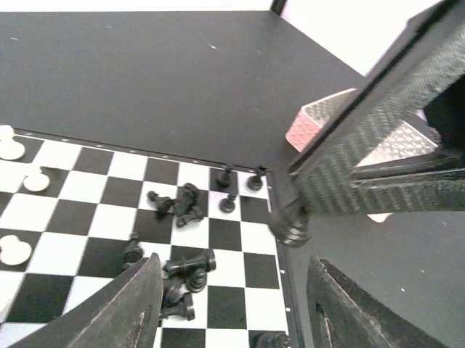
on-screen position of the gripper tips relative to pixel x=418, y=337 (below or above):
above
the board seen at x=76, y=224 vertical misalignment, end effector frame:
down by 6.0 cm
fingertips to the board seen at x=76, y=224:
17.9 cm
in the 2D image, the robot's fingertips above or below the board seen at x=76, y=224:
below
